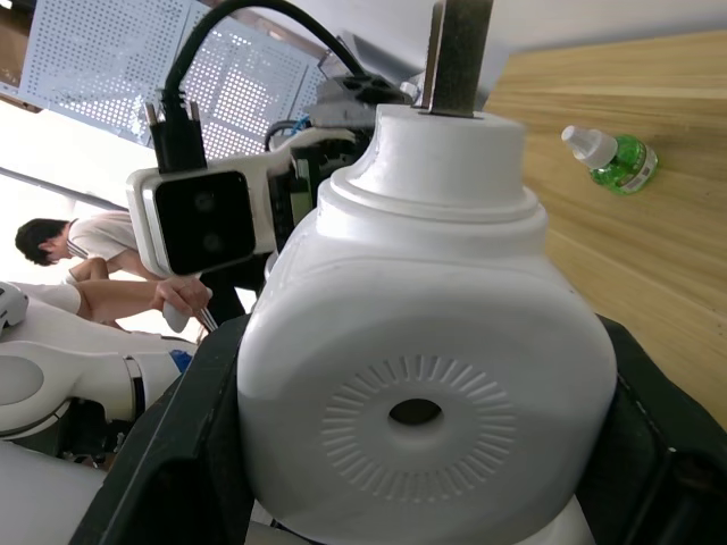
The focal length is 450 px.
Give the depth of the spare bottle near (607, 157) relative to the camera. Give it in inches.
approx. 13.9 inches
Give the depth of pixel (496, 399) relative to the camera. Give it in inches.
approx. 2.6 inches
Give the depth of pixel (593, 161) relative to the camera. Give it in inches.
approx. 14.1 inches
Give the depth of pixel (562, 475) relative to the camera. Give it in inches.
approx. 2.8 inches
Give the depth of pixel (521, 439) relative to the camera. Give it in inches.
approx. 2.7 inches
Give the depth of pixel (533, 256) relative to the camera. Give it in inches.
approx. 2.6 inches
